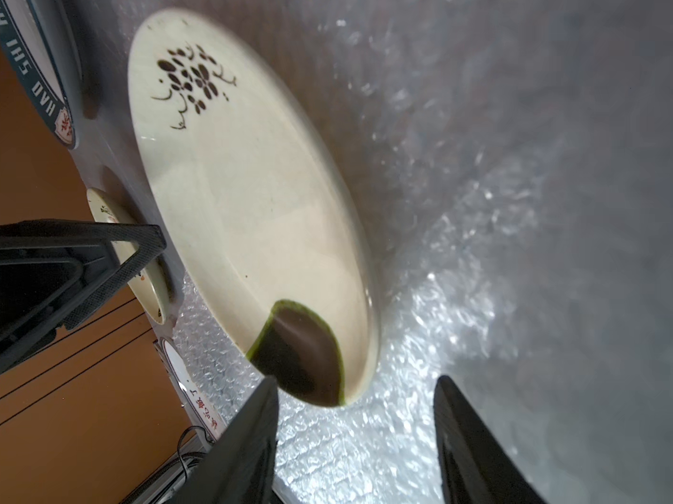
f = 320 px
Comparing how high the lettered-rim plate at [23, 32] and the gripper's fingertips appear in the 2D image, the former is higher.
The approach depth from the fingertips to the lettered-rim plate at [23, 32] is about 11 inches.
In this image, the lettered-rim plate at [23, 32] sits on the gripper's left.
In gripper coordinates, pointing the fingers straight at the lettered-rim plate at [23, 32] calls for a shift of 12 inches to the left and 4 inches up.
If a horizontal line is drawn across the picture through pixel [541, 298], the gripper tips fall below it.
